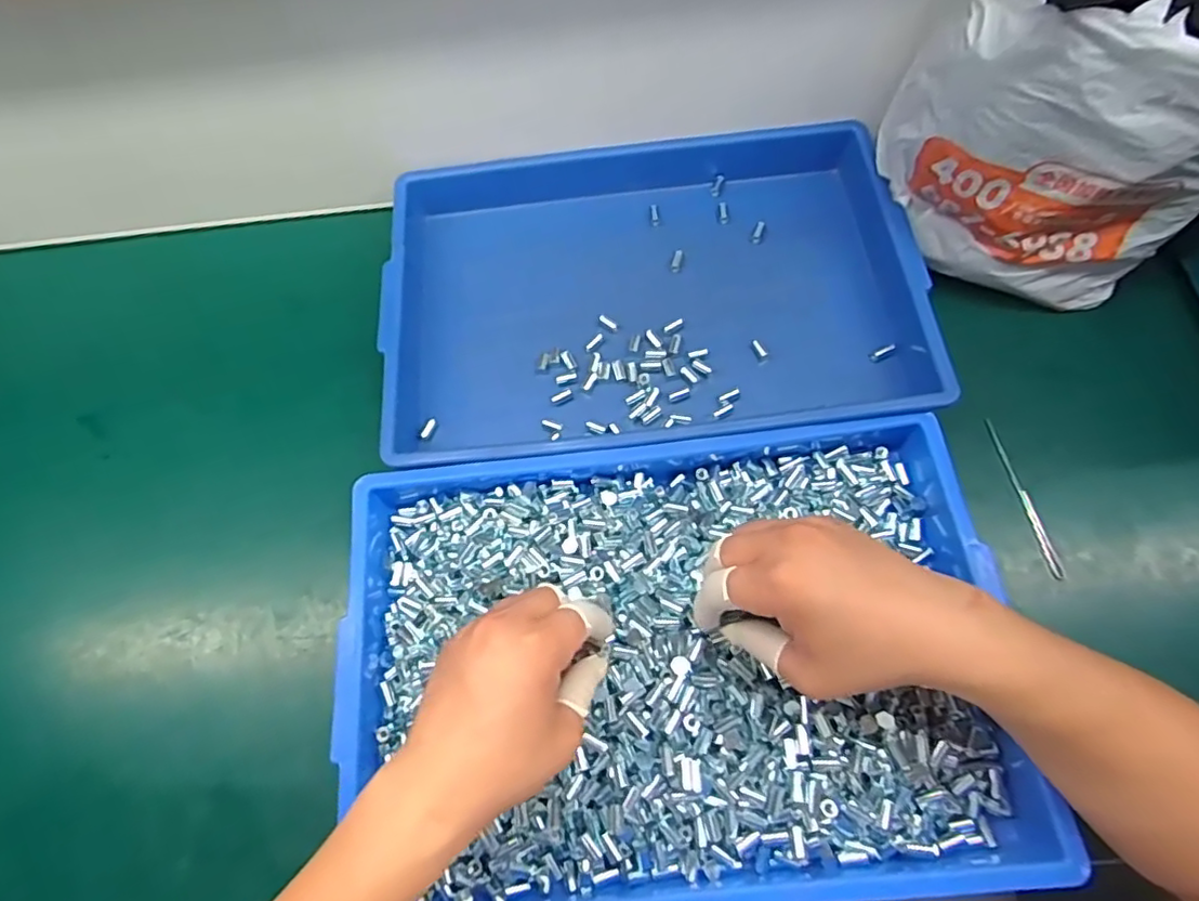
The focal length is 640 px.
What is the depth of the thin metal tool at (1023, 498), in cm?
47.3
